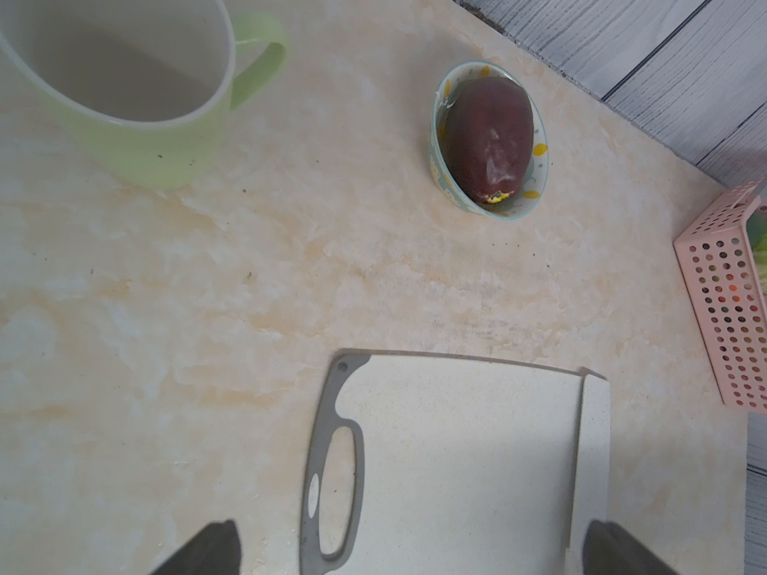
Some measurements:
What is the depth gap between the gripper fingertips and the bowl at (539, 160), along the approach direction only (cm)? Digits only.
29.2
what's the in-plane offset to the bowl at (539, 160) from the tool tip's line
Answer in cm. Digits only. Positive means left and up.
[-12.7, 5.4]
